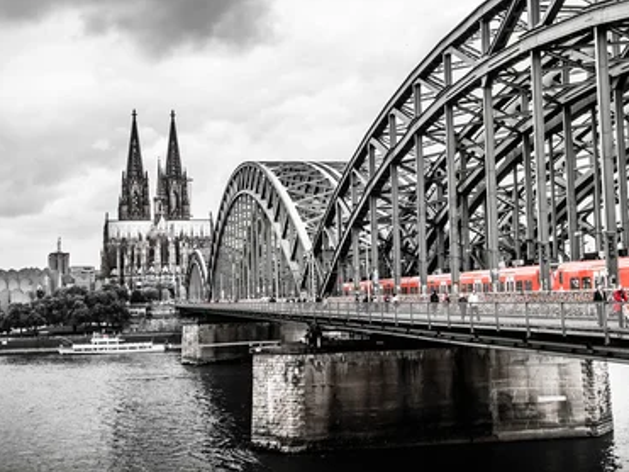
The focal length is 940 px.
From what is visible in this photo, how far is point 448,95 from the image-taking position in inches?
2066

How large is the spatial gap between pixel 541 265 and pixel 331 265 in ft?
123

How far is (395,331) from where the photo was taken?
41461 mm

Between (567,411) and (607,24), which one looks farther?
(567,411)

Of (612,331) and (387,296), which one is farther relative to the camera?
(387,296)

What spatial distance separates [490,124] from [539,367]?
12.4 meters

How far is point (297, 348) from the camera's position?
4937 cm

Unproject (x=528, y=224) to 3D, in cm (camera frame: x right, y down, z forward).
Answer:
(1153, -60, 5078)

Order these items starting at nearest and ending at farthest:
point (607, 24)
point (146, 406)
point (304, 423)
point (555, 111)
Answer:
point (607, 24) < point (304, 423) < point (555, 111) < point (146, 406)

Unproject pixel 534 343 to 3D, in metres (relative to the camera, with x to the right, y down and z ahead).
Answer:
(6.71, 3.27, 28.70)

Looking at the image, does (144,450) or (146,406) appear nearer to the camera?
(144,450)

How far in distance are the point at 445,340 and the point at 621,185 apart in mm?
13578

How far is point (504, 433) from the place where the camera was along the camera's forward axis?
1847 inches

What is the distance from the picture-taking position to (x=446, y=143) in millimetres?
52763

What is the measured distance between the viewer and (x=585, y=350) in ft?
84.1

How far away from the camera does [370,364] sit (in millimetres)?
46663

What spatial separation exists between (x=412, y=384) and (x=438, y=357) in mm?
1909

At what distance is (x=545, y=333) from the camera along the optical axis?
27.8 metres

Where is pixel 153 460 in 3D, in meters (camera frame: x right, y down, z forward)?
(-8.04, 11.21, 47.37)

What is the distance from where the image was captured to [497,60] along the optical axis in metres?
46.6

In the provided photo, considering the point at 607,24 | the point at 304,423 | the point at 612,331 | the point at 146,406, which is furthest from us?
the point at 146,406

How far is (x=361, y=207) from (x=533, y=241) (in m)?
24.2

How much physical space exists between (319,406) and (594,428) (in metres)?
13.8
